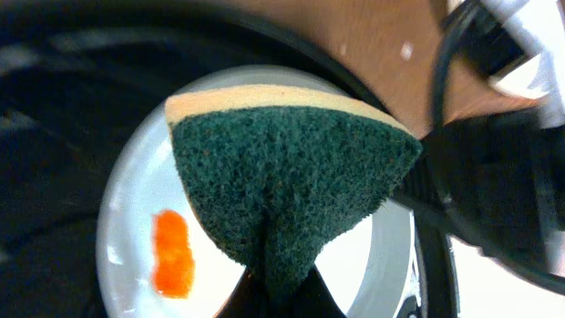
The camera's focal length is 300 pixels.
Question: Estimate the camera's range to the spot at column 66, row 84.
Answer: About 0.16 m.

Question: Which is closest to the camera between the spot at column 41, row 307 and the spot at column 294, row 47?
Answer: The spot at column 41, row 307 is closest.

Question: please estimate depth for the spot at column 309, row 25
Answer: It's roughly 0.23 m from the lens.

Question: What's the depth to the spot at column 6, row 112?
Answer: It's about 0.15 m away.

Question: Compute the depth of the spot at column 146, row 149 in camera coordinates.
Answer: It's 0.17 m away.

